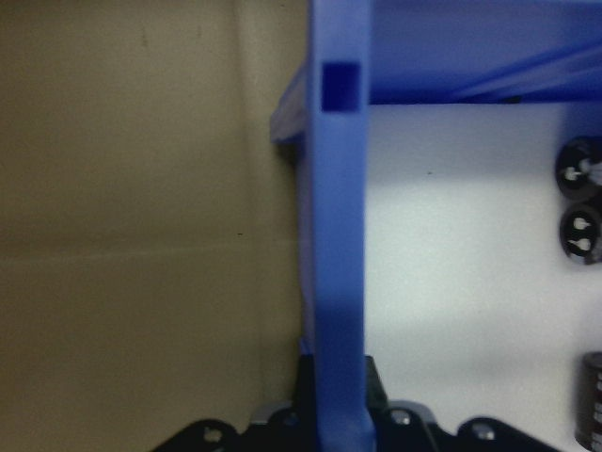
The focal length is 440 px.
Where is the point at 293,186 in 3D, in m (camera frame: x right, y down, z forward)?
(-0.006, -0.021, 0.235)

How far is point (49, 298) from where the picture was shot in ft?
0.745

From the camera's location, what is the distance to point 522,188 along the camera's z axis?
23.9 centimetres

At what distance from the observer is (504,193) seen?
239 mm

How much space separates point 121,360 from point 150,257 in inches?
2.32

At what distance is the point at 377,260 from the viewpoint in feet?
0.773

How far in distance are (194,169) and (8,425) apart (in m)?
0.171

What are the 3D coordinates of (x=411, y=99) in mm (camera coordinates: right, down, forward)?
(53, -63, 216)

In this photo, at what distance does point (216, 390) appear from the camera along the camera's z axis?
244mm

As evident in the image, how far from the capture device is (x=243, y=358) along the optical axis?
24.4cm

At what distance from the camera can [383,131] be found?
22.8 centimetres

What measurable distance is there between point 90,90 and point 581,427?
0.326 metres

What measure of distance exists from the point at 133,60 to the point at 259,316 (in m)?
0.149

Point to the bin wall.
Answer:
(338,255)

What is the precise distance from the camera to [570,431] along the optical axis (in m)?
0.258
